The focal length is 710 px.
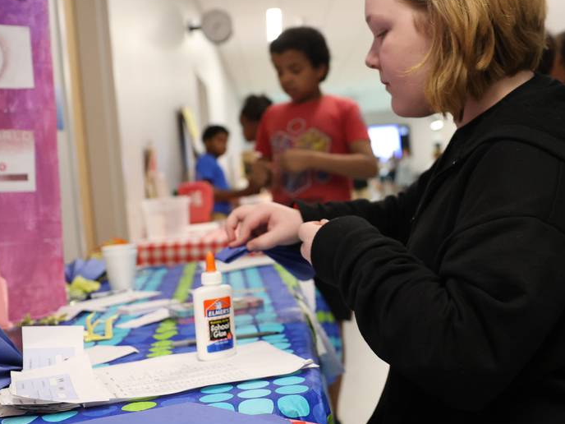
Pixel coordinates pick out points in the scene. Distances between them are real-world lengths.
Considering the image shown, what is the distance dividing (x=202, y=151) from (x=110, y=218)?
11.8 ft

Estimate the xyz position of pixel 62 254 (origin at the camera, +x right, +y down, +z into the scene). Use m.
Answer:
(-0.45, 0.09, 1.52)

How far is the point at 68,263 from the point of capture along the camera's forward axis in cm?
234

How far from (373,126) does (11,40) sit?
17.4 metres

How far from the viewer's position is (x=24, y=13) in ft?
4.75

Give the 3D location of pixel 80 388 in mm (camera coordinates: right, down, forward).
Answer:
(-250, 220, 898)

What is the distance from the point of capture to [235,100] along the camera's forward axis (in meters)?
14.4

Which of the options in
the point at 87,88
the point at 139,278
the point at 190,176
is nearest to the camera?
the point at 139,278

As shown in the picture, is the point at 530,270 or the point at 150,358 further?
the point at 150,358

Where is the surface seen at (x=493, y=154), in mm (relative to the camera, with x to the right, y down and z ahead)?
(229, -62, 750)

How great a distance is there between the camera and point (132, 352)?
1.11 metres

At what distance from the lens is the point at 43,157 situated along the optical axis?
4.86ft

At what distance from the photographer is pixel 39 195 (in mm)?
1470

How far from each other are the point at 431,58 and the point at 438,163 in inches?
5.2

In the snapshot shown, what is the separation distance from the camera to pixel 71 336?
1.14 metres

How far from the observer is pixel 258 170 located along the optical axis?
2.83 metres

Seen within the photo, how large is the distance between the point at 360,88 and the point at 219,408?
49.5 feet

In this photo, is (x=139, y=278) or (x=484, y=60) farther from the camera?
(x=139, y=278)

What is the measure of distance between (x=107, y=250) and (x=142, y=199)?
7.17 ft

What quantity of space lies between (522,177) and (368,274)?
19 centimetres

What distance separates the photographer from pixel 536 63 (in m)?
0.91

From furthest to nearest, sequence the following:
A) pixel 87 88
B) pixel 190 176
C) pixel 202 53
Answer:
pixel 202 53 → pixel 190 176 → pixel 87 88

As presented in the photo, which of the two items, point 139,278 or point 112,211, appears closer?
point 139,278
